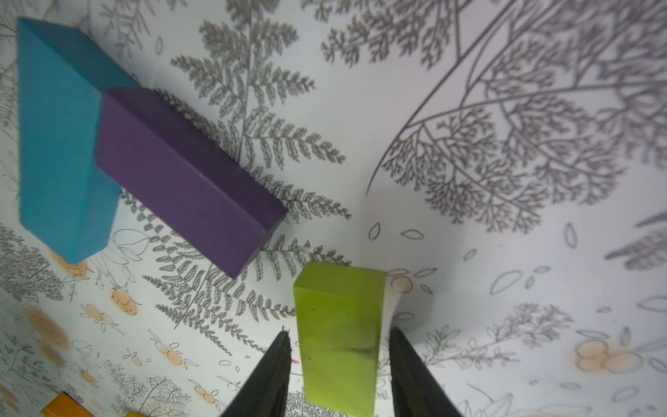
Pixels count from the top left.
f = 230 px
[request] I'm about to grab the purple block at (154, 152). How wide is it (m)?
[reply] 0.030 metres
